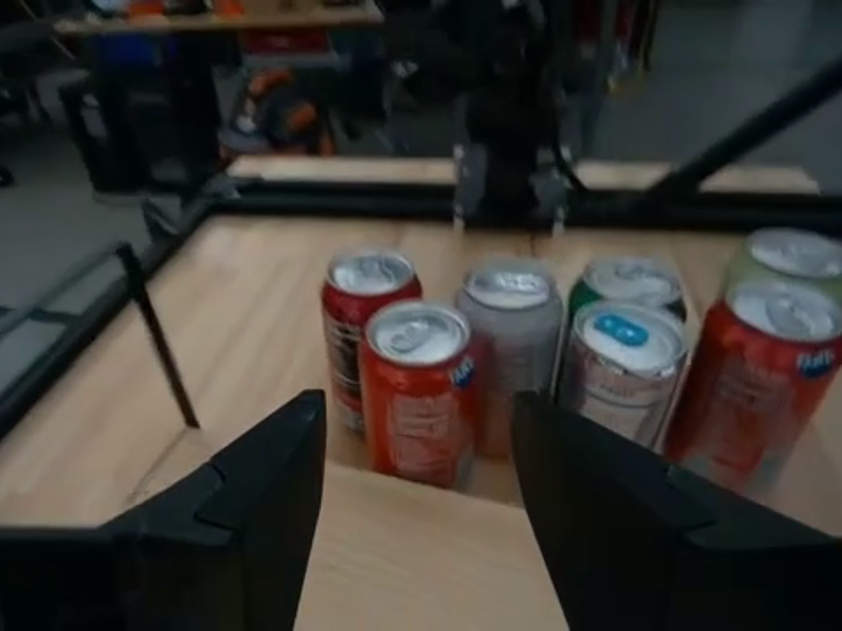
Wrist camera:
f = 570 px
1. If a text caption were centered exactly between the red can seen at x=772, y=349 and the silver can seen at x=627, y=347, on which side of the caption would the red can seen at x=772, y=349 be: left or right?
right
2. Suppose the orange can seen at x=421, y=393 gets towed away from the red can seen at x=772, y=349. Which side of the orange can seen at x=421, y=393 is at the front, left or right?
left
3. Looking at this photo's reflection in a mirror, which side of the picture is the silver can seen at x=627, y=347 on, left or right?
left
